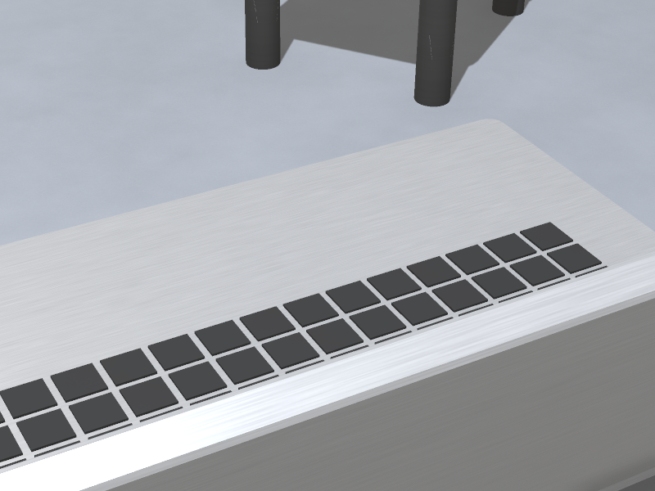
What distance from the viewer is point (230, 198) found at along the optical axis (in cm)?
59.4

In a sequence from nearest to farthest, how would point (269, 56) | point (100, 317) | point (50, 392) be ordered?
1. point (50, 392)
2. point (100, 317)
3. point (269, 56)

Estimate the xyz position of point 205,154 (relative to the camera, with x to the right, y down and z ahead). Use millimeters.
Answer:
(-59, -44, 651)

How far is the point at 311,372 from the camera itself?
0.208 meters

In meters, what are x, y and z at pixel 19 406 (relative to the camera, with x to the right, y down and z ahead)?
(-0.108, 0.056, 0.472)

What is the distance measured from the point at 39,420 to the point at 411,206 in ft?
0.658

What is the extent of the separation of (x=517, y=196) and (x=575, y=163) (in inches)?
2.53

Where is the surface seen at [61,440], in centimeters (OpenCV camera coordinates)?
(-9.0, 6.6, 45.8)

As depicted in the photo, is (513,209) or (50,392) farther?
(513,209)

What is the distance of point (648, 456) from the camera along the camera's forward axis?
1.397ft

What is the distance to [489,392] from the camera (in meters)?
0.243

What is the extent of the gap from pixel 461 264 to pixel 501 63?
223mm

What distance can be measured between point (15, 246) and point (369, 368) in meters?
0.374

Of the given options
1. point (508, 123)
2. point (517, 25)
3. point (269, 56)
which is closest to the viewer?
point (508, 123)

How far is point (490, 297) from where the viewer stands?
53.4 centimetres

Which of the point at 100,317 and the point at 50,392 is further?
the point at 100,317

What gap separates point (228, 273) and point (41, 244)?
81mm

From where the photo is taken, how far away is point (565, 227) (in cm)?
57.8

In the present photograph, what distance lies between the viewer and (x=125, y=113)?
2.247 ft

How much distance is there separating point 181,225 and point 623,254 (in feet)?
0.613

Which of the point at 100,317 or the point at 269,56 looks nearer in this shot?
the point at 100,317

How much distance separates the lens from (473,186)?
607 mm

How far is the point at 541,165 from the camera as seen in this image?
623 millimetres
